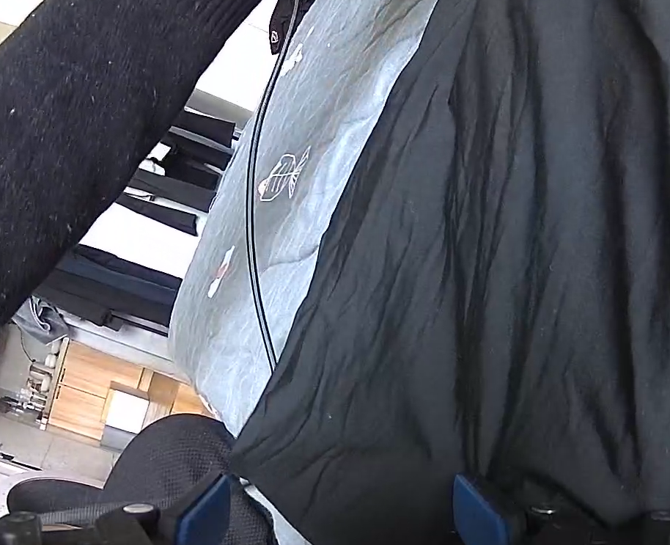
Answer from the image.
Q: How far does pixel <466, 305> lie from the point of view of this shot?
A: Depth: 7.5 inches.
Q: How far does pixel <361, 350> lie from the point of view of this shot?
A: Depth: 9.0 inches.
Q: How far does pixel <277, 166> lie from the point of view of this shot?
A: Depth: 26.7 inches.
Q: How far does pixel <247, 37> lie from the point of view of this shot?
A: Depth: 89.7 inches.
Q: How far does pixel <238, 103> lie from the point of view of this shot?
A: Depth: 89.8 inches.
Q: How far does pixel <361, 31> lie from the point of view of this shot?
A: Depth: 22.9 inches.
